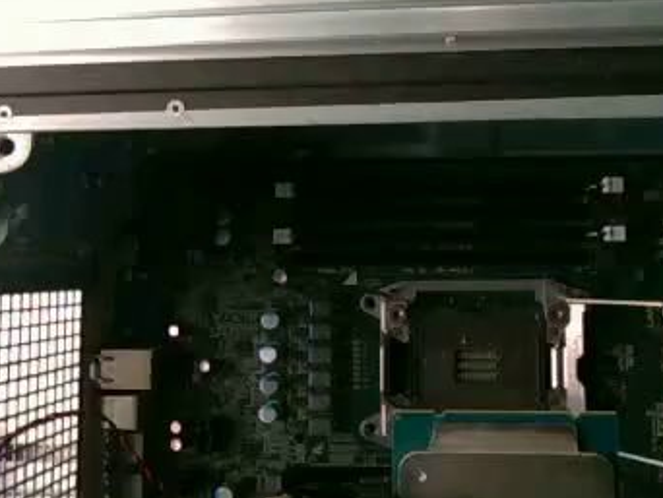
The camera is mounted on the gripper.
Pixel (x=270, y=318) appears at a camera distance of 0.353 m.
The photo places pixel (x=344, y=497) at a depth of 0.346 m.
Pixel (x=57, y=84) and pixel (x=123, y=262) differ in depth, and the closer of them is pixel (x=57, y=84).
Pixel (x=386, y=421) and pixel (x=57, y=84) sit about 0.200 m from each other.
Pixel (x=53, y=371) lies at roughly 0.317 m from the camera.
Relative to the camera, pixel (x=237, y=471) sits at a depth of 0.359 m.
